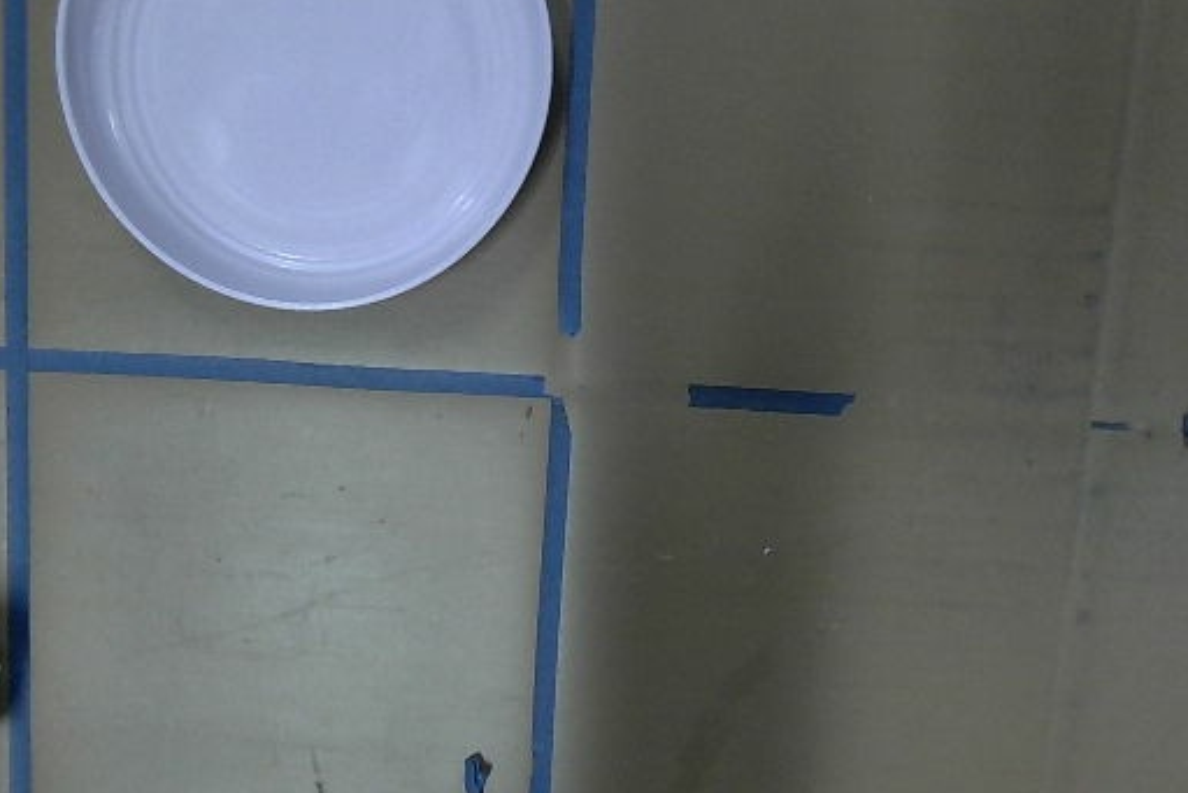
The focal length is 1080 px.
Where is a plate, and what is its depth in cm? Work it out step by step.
Pixel: (305, 52)
Endpoints: (59, 88), (549, 88)
Apparent size = 549 - 59 = 490 px
Actual size ≈ 19.8 cm
Distance = focal length × actual size / apparent size = 1080 × 19.8 / 490 = 43.6 cm
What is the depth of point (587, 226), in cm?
46.8
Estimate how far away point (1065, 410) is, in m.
0.48
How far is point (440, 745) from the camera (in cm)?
49.9
